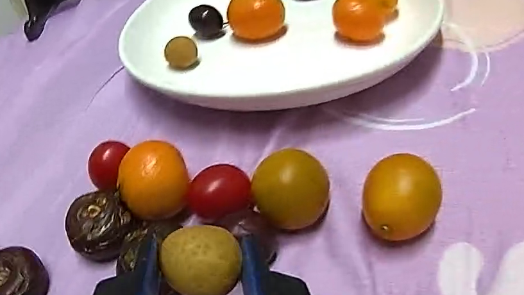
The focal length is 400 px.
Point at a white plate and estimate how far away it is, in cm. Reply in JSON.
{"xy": [306, 67], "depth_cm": 25.7}
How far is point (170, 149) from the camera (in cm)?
19.8
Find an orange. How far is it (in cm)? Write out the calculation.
Location: (152, 171)
Endpoints: (153, 140), (153, 219)
Apparent span = 219 - 140 = 79 px
Real span ≈ 3.9 cm
Depth = focal length × real span / apparent span = 400 × 3.9 / 79 = 19.7 cm
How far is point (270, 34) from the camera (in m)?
0.29
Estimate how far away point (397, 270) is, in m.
0.15
